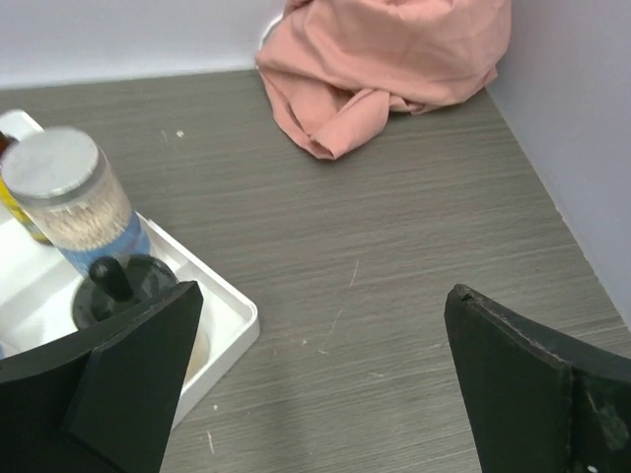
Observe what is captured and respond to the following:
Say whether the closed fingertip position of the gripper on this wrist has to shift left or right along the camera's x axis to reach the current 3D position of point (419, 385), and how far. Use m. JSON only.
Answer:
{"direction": "right", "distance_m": 0.085}

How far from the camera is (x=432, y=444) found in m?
0.322

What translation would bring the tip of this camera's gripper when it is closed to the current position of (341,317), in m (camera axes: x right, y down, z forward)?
(0.022, 0.052, 0.228)

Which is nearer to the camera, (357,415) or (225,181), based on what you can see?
(357,415)

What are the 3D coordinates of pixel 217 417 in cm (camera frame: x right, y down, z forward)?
(-7.6, 14.0, 32.9)

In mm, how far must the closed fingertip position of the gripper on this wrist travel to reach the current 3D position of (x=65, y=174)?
195

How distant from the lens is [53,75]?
1.770 ft

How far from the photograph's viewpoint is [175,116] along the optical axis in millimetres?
505

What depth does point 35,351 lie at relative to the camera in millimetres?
90

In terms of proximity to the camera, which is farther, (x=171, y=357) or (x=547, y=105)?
(x=547, y=105)

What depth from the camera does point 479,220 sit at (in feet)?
1.445

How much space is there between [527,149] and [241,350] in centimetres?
40.4

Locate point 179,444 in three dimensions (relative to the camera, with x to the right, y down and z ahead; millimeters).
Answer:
(-101, 156, 317)

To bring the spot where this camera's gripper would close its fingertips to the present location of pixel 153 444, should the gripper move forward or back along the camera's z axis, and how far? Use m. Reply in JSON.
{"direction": "back", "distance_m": 0.035}

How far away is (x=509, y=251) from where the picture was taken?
0.421m

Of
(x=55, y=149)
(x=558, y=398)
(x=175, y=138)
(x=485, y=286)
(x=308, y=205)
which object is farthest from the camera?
(x=175, y=138)

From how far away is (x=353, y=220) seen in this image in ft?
1.426

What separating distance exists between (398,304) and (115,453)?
1.034 feet

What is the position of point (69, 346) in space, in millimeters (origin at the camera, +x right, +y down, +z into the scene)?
(-52, 23, 90)

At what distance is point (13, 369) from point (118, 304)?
189mm

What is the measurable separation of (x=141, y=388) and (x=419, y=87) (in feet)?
1.494

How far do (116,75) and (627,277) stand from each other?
61.9 cm

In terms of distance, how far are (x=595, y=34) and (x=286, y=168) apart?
0.327 m

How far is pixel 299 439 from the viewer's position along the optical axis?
32.3 centimetres

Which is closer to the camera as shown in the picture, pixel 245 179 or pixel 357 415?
pixel 357 415

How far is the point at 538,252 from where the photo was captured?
42.1 centimetres

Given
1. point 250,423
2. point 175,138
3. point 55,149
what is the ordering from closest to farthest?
point 55,149
point 250,423
point 175,138
